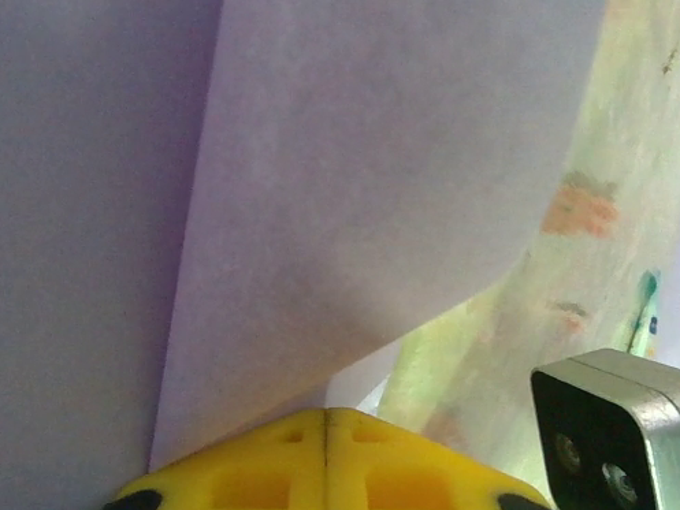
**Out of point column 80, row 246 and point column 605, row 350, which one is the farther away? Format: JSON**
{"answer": "point column 605, row 350"}

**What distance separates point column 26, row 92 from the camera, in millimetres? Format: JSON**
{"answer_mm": 46}

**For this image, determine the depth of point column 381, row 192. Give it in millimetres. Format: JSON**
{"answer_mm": 94}

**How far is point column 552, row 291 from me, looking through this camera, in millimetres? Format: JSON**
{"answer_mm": 212}

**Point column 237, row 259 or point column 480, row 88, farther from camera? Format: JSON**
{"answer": "point column 480, row 88"}

